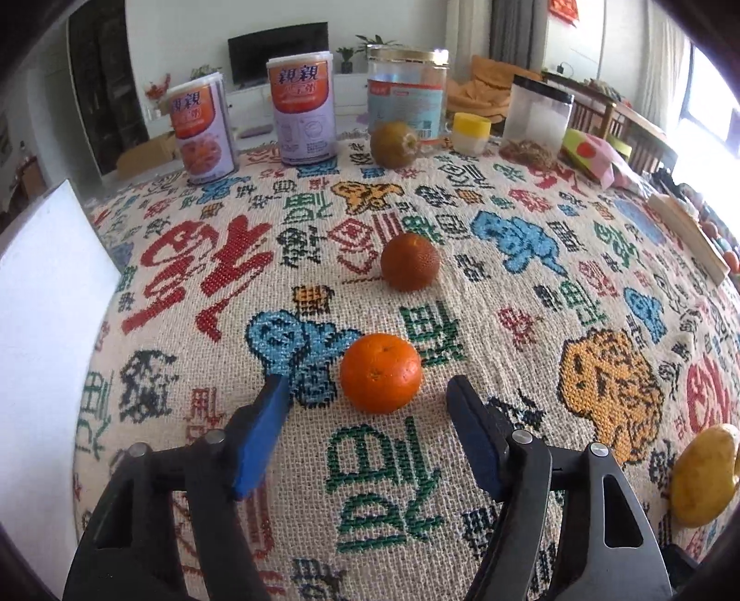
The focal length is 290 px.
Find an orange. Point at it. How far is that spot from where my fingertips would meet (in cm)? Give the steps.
Where the fingertips would meet: at (365, 380), depth ≈ 13.1 cm
Orange: at (381, 368), depth ≈ 10.3 cm
Forward = object depth − fingertip depth = 10.3 − 13.1 = -2.8 cm
Right of the fingertips ≈ 0.6 cm
Down from the fingertips ≈ -1.2 cm
Straight-line distance = √(forward² + right² + down²) = √((-2.8)² + 0.6² + (-1.2)²) = 3.1 cm
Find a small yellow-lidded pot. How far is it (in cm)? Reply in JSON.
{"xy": [471, 130], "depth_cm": 26.8}
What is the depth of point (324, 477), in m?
0.098
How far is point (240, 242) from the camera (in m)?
0.188
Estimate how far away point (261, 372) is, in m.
0.127
